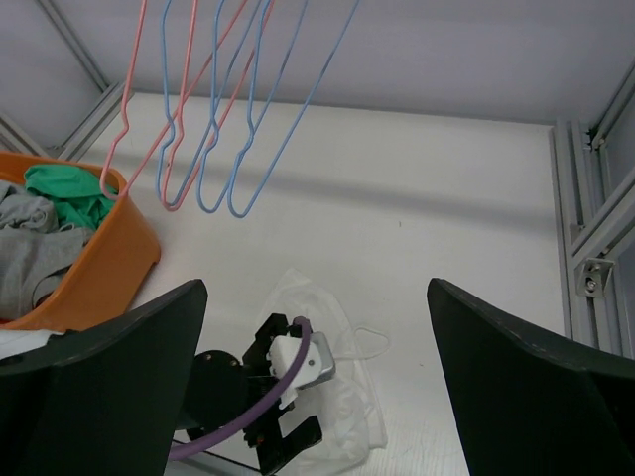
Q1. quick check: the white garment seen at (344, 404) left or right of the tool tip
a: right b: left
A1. a: right

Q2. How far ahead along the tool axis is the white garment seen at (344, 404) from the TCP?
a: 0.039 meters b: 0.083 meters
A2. b: 0.083 meters

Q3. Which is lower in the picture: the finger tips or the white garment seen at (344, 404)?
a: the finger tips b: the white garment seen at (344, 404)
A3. b: the white garment seen at (344, 404)

